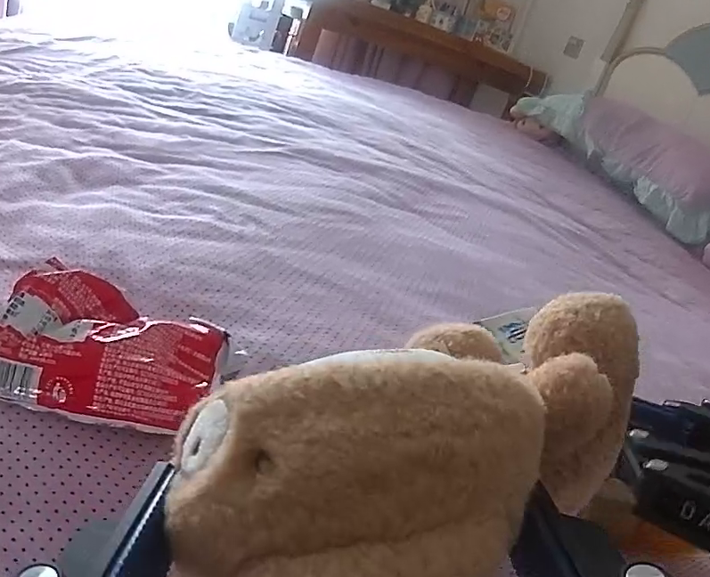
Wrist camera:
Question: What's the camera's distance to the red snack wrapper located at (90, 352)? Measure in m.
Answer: 0.185 metres

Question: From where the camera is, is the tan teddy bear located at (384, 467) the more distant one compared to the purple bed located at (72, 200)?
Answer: Nope

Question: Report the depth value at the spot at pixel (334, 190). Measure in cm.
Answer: 49.4 centimetres

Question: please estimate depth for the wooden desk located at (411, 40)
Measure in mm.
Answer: 2018 millimetres

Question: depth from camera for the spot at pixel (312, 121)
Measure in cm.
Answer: 73.0 centimetres

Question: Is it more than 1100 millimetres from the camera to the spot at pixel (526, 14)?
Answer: Yep

